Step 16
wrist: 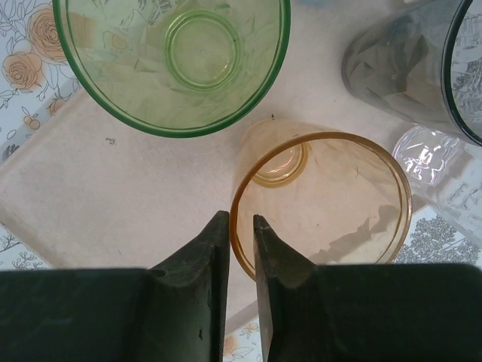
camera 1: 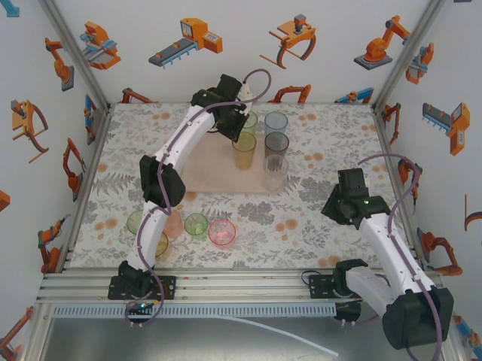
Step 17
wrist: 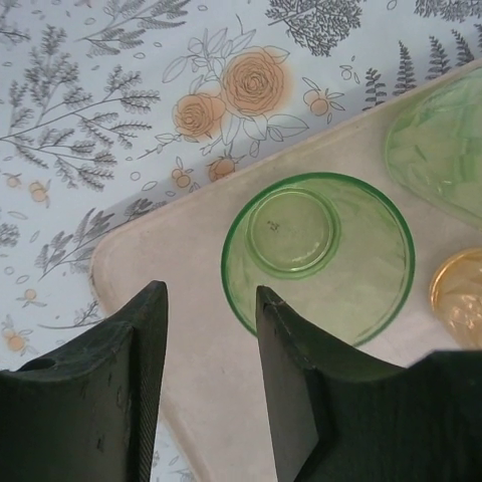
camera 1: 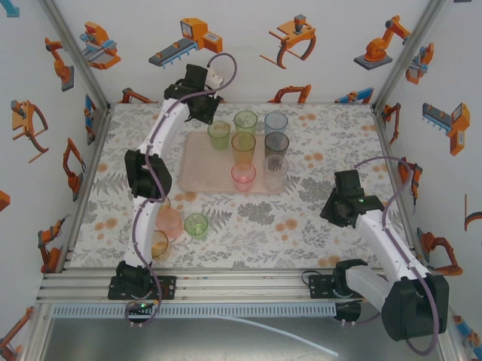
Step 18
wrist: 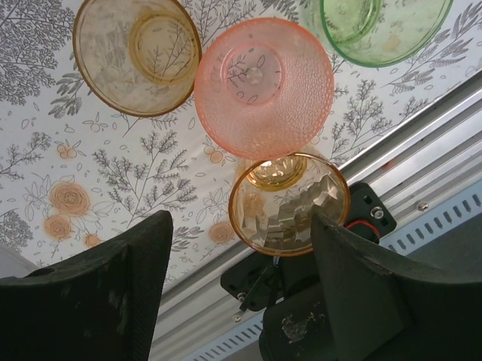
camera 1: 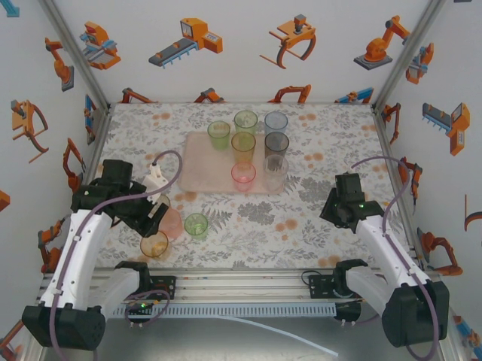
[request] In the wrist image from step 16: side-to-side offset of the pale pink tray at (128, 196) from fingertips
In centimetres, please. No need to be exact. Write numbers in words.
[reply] Left by ten centimetres
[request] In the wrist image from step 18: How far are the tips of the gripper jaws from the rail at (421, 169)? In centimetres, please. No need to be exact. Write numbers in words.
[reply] Twenty-three centimetres
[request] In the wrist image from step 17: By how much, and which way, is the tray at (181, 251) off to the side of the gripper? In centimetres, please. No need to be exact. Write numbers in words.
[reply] Left by two centimetres
